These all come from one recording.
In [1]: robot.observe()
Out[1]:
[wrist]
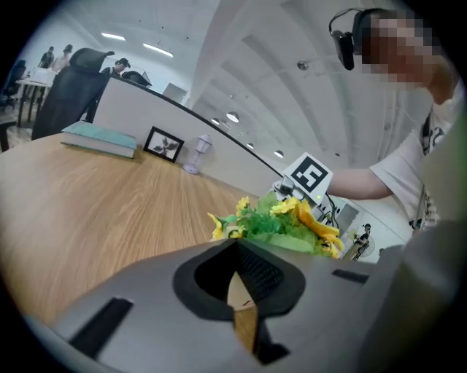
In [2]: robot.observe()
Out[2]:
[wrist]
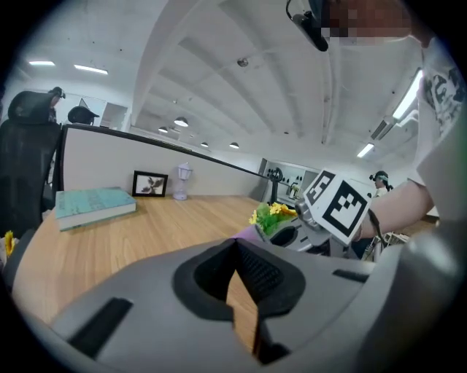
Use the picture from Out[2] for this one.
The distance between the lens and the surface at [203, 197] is 677 millimeters.
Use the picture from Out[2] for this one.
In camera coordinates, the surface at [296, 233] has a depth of 150 millimeters.
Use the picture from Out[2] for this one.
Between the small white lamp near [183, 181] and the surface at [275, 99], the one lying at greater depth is the surface at [275, 99].
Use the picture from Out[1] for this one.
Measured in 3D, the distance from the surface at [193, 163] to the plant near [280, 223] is 474 millimeters.
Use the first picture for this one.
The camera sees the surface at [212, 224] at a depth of 249 millimeters.
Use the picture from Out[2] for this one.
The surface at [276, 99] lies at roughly 2936 millimeters from the camera.
